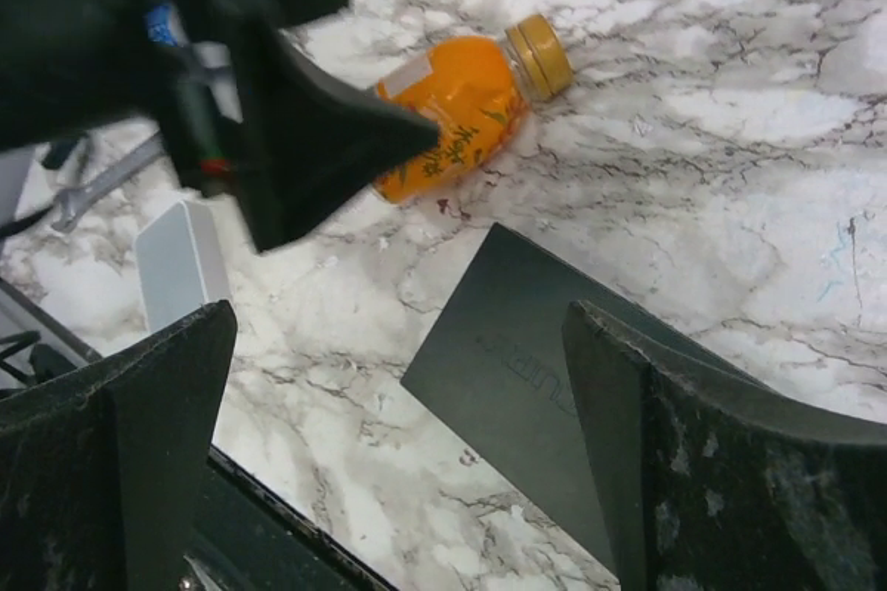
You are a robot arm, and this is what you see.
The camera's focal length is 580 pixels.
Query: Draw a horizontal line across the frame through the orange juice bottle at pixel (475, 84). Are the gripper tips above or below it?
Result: below
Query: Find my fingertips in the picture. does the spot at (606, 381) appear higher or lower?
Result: lower
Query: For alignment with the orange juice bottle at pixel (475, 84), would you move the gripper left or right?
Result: right
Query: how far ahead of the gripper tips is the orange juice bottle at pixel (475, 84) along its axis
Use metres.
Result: 0.157 metres
